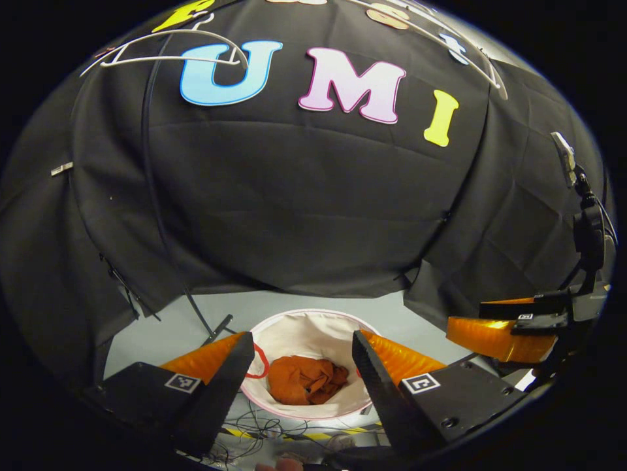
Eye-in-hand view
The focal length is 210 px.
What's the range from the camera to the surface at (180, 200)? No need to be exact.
24 in
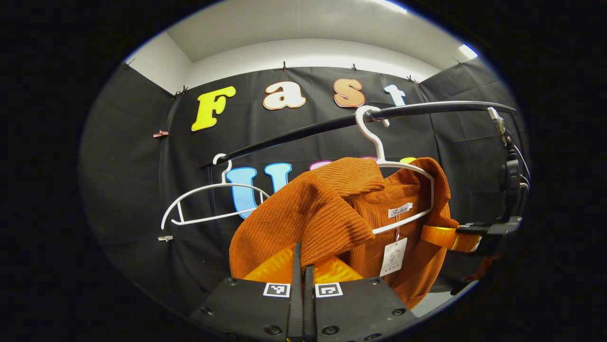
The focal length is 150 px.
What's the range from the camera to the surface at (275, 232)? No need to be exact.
5 in
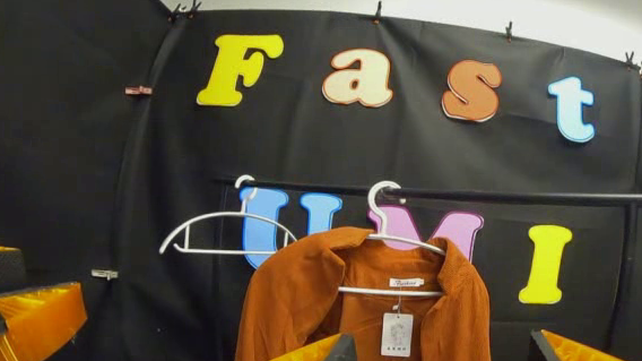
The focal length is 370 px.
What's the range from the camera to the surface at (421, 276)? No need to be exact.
22 in
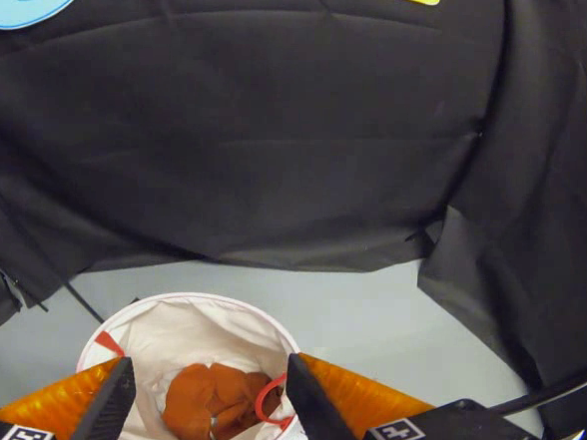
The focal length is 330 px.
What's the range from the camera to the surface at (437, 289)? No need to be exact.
39 in
